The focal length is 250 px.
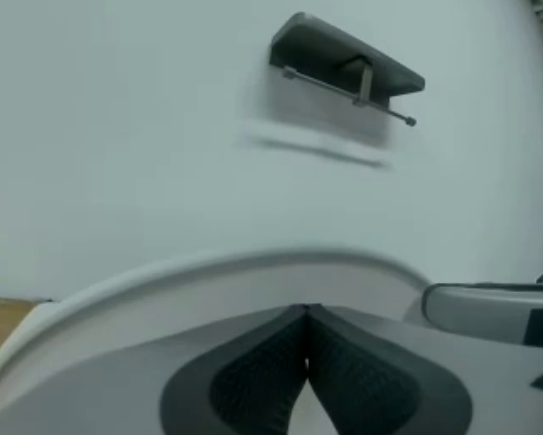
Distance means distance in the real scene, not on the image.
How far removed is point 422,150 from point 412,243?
22.5 cm

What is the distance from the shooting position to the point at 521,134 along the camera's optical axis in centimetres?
81.1

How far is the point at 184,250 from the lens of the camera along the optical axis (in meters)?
0.366

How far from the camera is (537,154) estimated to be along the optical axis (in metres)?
0.938

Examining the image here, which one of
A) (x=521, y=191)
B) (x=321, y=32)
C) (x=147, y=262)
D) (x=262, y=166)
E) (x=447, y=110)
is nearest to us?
(x=321, y=32)

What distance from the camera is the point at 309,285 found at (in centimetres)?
46.2

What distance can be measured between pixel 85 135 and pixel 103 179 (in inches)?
2.49

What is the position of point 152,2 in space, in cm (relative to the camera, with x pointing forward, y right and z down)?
(28.0, -18.4, -30.4)

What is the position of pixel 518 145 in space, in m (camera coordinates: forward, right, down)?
(0.796, 1.089, -0.283)

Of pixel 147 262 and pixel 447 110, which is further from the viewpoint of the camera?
pixel 447 110

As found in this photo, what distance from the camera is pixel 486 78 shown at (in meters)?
0.629

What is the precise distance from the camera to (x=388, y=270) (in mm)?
538

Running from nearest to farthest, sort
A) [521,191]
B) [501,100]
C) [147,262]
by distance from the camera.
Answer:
[147,262]
[501,100]
[521,191]

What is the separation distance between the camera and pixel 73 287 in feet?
1.029

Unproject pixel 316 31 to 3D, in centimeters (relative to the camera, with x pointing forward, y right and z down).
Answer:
(28.8, 5.7, -25.4)

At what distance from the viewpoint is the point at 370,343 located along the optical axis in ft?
0.248

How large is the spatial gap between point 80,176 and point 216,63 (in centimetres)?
24.7

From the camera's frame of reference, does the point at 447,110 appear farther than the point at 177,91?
Yes

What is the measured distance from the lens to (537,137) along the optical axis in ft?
3.048

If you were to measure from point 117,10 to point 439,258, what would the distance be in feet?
2.837

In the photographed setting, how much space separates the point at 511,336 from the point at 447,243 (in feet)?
2.121

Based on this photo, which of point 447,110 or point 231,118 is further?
point 447,110

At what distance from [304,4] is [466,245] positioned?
0.796 meters
